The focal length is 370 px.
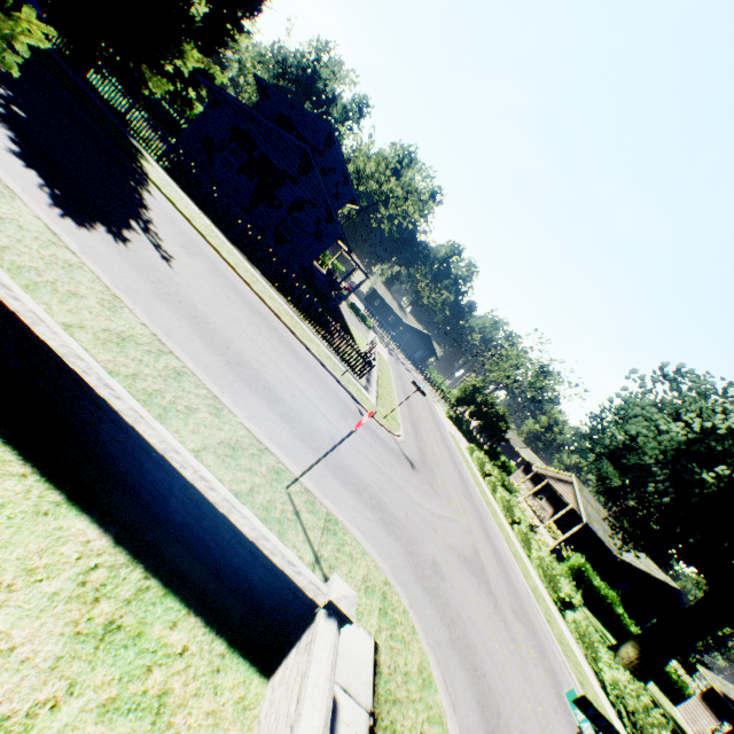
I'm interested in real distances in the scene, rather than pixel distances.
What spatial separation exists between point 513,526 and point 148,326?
26.9 metres

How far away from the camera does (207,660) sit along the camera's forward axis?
153 inches

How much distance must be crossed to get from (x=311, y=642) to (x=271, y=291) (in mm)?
15963

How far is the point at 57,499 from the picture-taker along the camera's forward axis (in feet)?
12.5

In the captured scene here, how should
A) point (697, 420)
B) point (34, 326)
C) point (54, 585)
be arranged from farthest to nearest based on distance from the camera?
point (697, 420)
point (34, 326)
point (54, 585)

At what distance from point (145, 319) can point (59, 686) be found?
5.98m

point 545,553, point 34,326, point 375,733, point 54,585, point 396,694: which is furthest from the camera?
point 545,553

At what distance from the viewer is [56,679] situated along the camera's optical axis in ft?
9.50

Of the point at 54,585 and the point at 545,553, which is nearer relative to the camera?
the point at 54,585

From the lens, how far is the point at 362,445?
1299 centimetres

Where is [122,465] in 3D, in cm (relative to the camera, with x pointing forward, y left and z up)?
(438, 292, -117)

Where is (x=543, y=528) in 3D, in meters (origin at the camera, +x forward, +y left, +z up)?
(35.06, -16.82, -15.39)

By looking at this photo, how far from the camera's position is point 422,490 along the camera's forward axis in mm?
15039

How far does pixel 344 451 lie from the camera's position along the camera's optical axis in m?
11.2

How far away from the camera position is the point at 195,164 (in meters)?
21.6

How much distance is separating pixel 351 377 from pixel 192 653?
15333 mm

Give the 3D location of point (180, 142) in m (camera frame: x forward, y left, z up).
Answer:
(21.11, 10.72, 12.90)

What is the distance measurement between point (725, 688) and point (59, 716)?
42632mm

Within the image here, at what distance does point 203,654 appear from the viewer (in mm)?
3895

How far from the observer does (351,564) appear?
7062 mm

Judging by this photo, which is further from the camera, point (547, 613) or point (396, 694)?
point (547, 613)

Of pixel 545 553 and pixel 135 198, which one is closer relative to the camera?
pixel 135 198

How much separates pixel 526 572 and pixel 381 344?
3230cm
